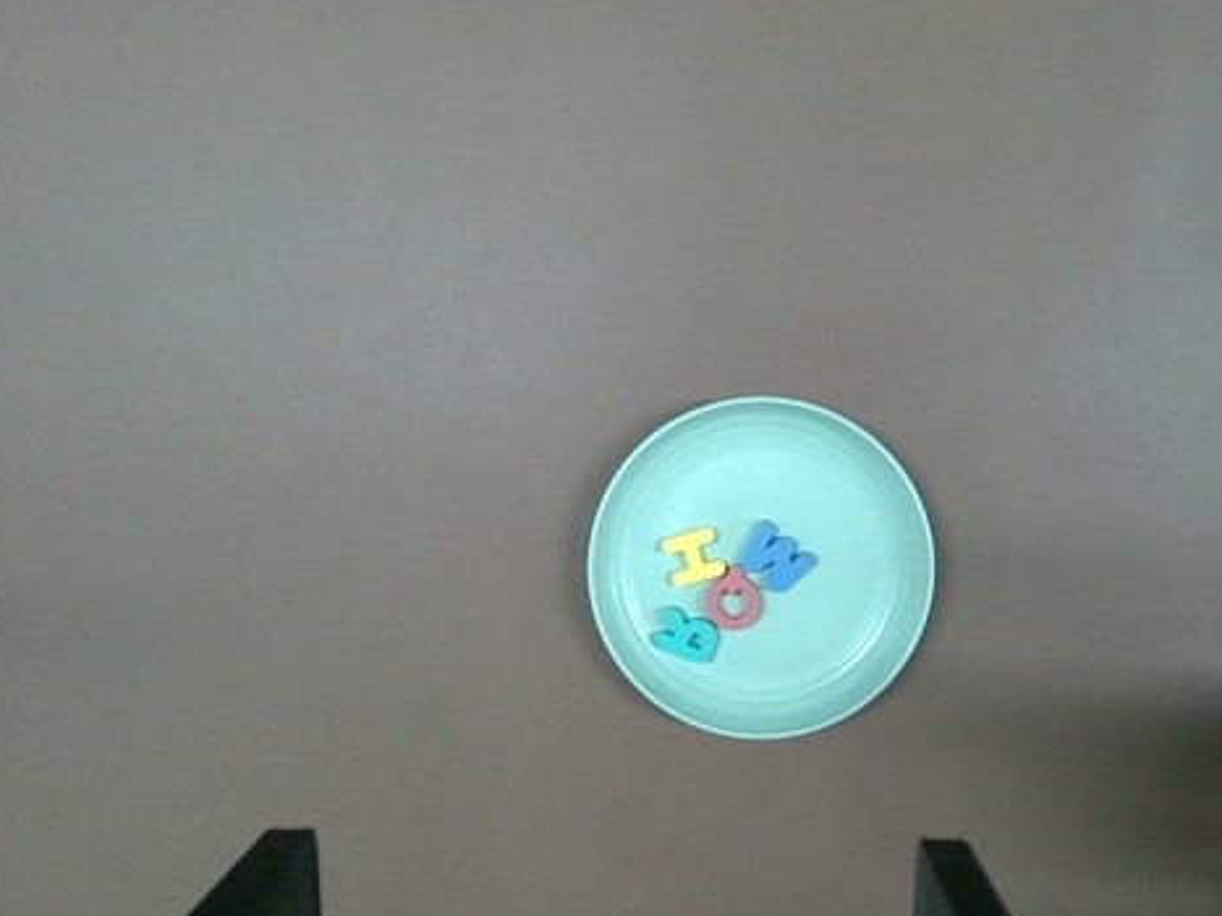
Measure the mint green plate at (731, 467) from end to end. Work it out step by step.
Actual size ≈ 20.0 cm
Endpoints: (587, 567), (932, 567)
Size in pixels = 932 - 587 = 345 px
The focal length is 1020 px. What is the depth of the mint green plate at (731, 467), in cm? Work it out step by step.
Depth = focal length × actual size / size in pixels = 1020 × 20.0 / 345 = 59.1 cm
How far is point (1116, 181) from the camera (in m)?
0.582
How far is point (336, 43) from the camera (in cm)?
59.3
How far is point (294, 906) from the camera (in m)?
0.141
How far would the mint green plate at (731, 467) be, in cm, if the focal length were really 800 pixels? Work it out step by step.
Depth = focal length × actual size / size in pixels = 800 × 20.0 / 345 = 46.4 cm
